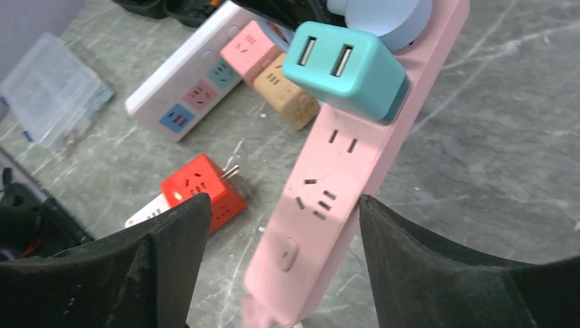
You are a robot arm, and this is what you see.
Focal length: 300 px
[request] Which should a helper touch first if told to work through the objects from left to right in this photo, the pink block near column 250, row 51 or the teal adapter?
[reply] the pink block
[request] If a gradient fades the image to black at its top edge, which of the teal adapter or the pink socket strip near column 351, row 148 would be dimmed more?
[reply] the teal adapter
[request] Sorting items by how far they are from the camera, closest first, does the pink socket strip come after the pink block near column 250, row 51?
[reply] no
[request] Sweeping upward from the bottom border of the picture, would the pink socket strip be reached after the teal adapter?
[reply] no
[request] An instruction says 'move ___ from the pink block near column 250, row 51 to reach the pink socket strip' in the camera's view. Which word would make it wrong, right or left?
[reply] left
